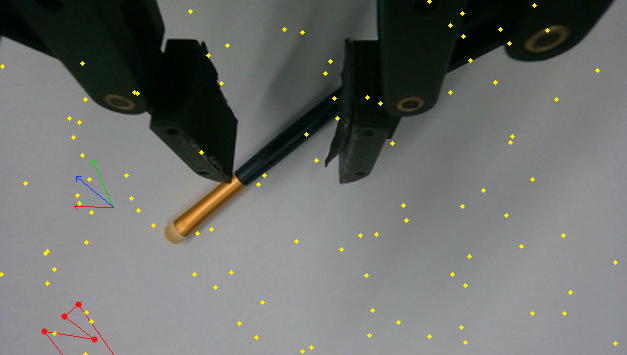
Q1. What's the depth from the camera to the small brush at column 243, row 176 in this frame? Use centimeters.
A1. 12.3

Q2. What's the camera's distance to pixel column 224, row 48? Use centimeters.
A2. 11.9

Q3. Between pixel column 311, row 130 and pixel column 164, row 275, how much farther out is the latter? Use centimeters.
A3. 2.4

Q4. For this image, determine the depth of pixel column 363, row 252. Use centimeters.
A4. 13.2

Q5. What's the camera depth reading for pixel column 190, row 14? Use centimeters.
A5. 11.8

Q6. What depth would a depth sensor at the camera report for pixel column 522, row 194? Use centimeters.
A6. 12.1

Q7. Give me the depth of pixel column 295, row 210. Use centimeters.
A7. 13.1

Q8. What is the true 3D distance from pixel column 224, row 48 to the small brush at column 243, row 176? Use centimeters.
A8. 4.9

